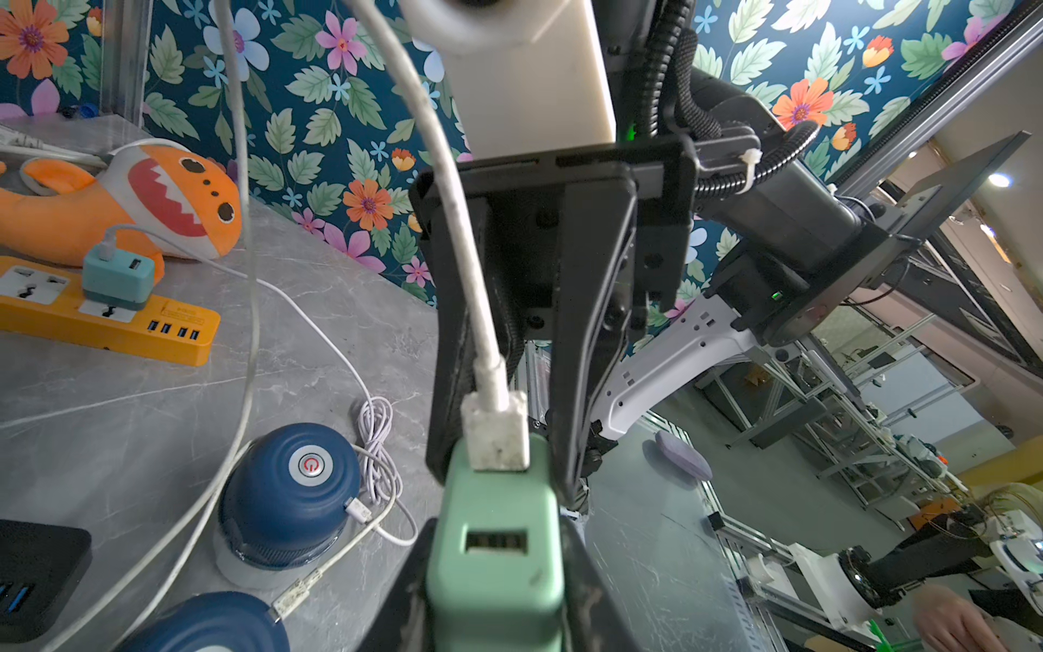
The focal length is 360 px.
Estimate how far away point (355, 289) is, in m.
0.597
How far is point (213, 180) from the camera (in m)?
0.424
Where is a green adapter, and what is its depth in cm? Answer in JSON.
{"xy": [497, 558], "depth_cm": 6.6}
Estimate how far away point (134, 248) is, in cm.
37.2
